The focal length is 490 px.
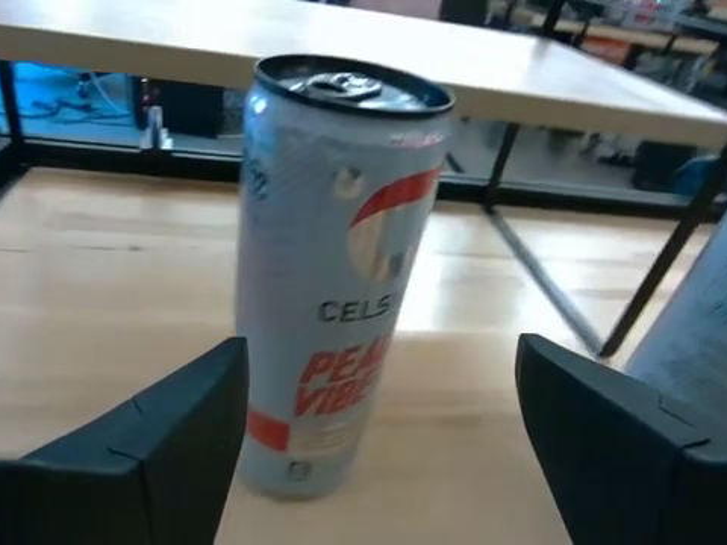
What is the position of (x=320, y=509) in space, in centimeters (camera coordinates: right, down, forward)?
(-1.8, 9.5, 19.5)

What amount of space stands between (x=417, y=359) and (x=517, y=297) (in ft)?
0.361

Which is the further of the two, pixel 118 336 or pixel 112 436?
pixel 118 336

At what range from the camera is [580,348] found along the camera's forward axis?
31.5cm

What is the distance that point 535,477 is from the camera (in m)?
0.229

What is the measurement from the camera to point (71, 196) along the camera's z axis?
358 mm

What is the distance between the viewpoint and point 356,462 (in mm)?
217

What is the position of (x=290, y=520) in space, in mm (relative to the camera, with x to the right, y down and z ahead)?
(-29, 97, 189)

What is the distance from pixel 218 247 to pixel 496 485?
226 millimetres

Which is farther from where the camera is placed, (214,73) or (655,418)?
(214,73)

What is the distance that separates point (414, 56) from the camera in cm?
23.5

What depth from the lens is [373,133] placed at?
4.42 inches

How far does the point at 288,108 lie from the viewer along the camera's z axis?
0.113m

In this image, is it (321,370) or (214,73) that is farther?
(214,73)

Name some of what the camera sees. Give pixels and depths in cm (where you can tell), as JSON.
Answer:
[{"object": "shelf", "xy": [305, 53]}, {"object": "can", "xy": [336, 273], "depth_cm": 13.1}]

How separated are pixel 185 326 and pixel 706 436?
248mm

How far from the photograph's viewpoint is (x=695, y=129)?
0.229 meters

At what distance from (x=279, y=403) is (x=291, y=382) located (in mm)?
12
